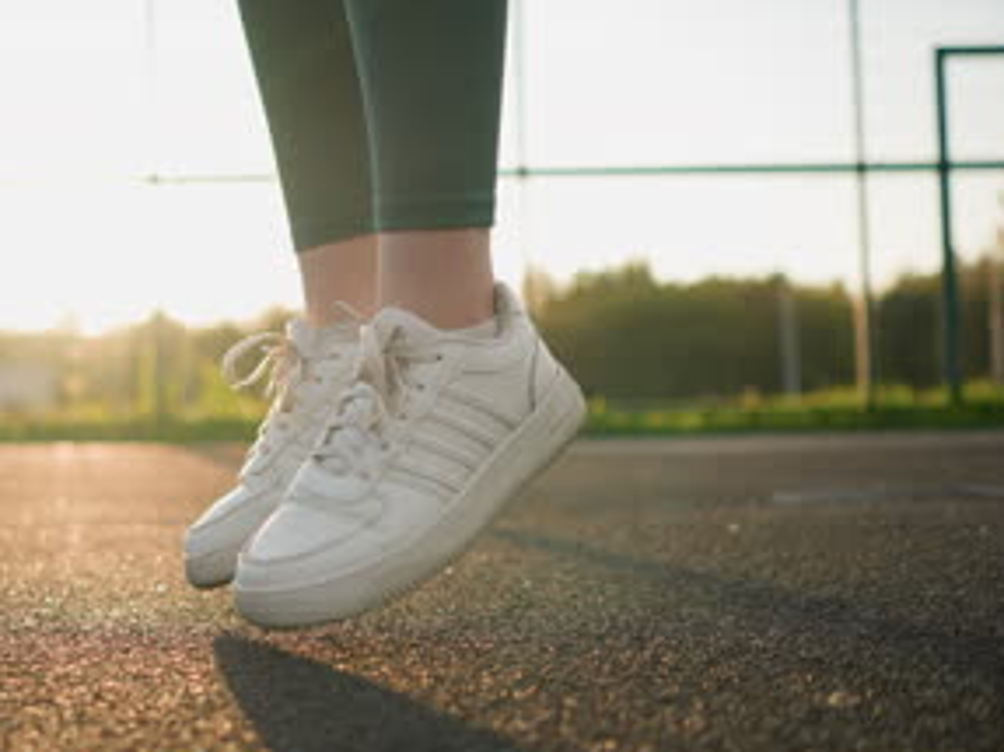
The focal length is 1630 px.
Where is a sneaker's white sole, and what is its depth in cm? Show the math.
Pixel: (442, 533)
Endpoints: (257, 624), (585, 414)
Span in the image = √((585 − 257)² + (624 − 414)²) = 389 px
Real span ≈ 24.1 cm
Distance = focal length × real span / span in the image = 1630 × 24.1 / 389 = 101.0 cm
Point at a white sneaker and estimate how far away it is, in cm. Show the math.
Pixel: (411, 463)
Endpoints: (253, 620), (536, 330)
Span in the image = √((536 − 253)² + (620 − 330)²) = 405 px
Real span ≈ 24.9 cm
Distance = focal length × real span / span in the image = 1630 × 24.9 / 405 = 100.2 cm
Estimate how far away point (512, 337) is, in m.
1.056
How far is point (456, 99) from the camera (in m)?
1.032
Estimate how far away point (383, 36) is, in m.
1.023
